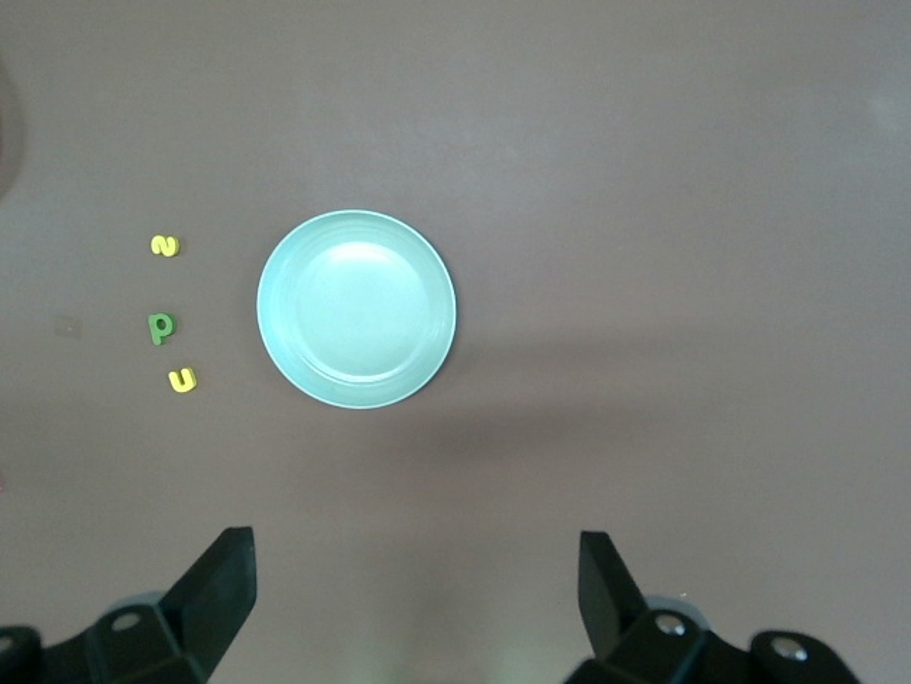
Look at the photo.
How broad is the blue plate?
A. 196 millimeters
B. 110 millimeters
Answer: A.
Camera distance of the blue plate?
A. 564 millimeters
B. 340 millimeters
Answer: A.
